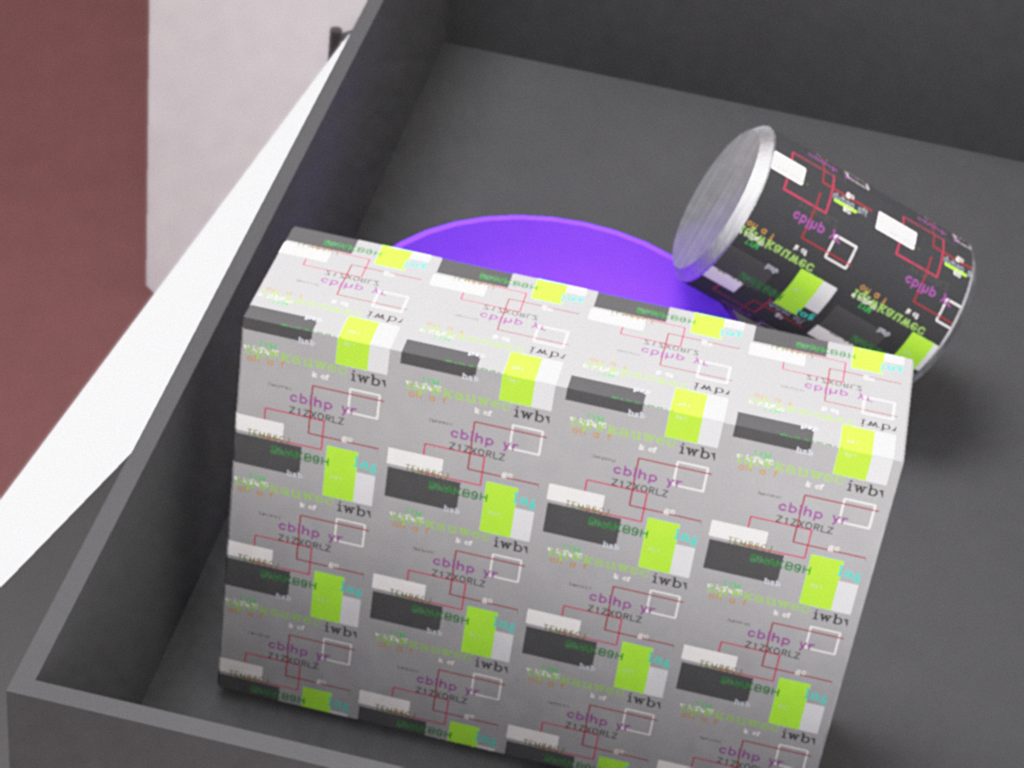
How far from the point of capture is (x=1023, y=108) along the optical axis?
46.43 inches

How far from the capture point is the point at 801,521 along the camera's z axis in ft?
2.51

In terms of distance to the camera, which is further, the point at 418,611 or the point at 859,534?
the point at 418,611

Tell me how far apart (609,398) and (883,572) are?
243 mm

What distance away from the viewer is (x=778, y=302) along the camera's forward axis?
3.159ft

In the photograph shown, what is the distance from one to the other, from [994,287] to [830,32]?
162mm

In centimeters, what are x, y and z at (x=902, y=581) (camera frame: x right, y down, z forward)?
(15.9, 8.0, 94.8)

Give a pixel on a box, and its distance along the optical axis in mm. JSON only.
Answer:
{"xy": [549, 513], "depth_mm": 784}

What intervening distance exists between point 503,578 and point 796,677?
0.11 metres

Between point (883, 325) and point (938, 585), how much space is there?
0.11m

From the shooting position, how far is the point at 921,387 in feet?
3.44

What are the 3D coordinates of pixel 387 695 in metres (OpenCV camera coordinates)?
(-0.045, 0.113, 0.844)

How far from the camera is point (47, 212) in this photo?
2.62 meters

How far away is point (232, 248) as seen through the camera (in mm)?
1077

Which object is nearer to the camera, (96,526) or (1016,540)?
(96,526)

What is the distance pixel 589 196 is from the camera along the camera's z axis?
1.13 metres

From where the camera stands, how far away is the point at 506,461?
77.5cm

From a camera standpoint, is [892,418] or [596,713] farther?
[596,713]
